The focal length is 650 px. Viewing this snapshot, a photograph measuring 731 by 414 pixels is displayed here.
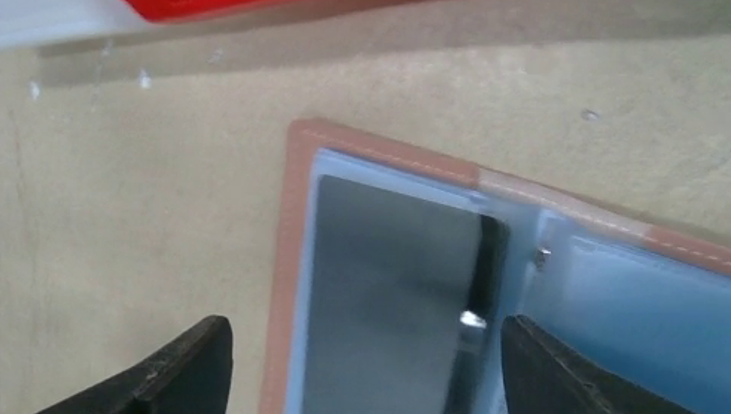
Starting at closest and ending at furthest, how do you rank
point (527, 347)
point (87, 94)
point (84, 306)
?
point (527, 347), point (87, 94), point (84, 306)

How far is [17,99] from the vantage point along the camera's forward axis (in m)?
0.28

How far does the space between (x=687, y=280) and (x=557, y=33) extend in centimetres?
6.0

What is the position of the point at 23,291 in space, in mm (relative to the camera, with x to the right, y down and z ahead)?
(-165, 41, 309)

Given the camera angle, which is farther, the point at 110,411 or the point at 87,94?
the point at 87,94

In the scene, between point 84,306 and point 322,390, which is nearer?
point 322,390

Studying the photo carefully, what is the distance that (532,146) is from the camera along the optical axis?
0.15 meters

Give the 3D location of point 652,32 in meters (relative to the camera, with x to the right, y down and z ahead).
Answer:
(0.059, -0.035, 0.134)

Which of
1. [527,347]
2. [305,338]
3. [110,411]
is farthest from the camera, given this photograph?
[305,338]

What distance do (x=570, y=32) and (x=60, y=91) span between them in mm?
201

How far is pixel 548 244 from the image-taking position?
0.14 metres

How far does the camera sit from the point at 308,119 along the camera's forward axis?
18.9 centimetres

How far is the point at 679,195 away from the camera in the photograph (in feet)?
0.45

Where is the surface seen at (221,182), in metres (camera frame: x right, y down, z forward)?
(-0.047, -0.008, 0.215)

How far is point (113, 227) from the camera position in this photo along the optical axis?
0.835ft

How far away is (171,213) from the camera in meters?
0.23

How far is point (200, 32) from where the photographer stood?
20.8 cm

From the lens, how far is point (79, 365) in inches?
11.48

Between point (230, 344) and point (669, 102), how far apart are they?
0.11m

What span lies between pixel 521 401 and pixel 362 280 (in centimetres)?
6.4

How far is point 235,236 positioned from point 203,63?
0.184 feet

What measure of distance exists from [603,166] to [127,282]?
0.19 m

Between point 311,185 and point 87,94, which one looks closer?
point 311,185
